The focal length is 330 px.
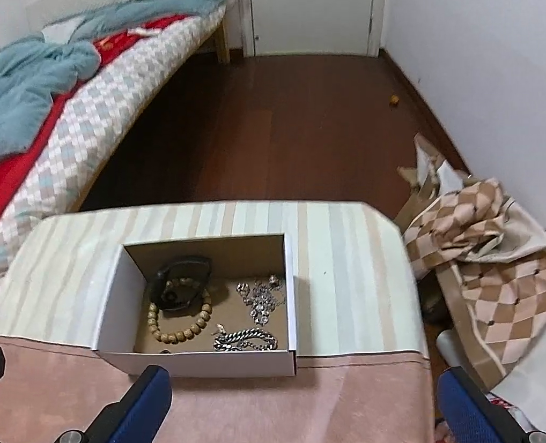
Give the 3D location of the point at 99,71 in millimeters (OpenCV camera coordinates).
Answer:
(-575, -517, 908)

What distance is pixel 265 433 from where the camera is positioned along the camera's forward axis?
0.834 ft

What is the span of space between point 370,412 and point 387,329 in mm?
90

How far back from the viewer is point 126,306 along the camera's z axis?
317 millimetres

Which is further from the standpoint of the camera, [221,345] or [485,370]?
[485,370]

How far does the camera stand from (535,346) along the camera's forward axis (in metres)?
0.512

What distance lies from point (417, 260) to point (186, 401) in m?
0.556

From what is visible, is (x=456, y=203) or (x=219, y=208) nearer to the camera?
(x=219, y=208)

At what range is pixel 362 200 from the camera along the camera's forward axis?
43.41 inches

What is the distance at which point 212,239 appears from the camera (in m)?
0.325

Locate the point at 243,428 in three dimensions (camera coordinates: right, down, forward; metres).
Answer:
(-0.031, 0.187, 0.258)

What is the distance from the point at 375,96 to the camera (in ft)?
5.391

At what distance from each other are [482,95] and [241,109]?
43.43 inches

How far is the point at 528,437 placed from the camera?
0.052 meters

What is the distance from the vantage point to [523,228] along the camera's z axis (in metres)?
0.626

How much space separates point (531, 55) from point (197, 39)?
1298mm

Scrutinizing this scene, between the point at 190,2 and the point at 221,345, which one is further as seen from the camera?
the point at 190,2
